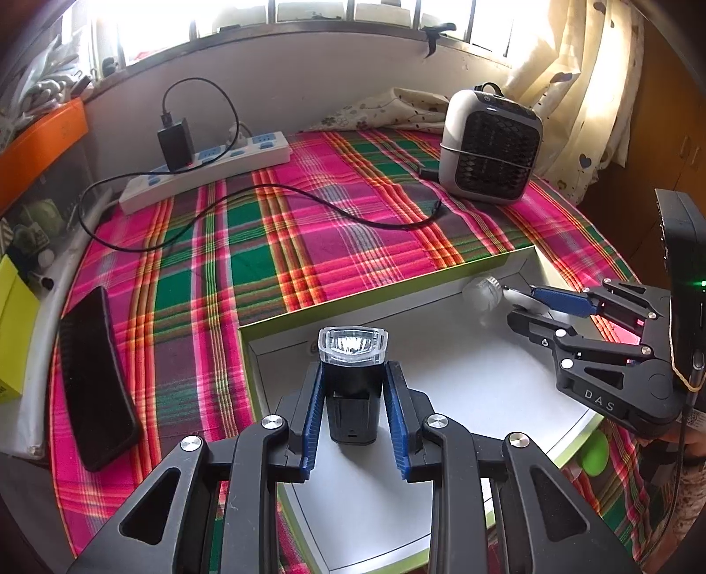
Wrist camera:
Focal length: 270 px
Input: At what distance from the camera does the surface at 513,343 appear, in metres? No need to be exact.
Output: 0.18 metres
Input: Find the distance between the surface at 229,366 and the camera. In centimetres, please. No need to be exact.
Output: 16 centimetres
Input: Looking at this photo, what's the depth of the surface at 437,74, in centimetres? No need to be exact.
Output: 40 centimetres
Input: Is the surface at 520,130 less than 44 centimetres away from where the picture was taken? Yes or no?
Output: yes
